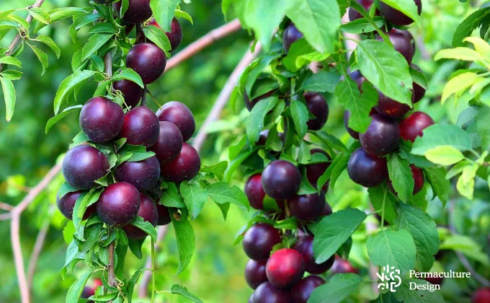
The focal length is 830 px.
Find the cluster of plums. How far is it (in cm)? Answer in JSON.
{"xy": [130, 173], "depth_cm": 57.4}
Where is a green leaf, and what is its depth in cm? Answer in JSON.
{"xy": [420, 235], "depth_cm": 63.7}
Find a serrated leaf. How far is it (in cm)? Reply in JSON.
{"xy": [335, 232], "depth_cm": 64.3}
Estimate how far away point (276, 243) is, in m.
0.692
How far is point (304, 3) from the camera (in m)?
0.491
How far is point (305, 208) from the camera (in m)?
0.679
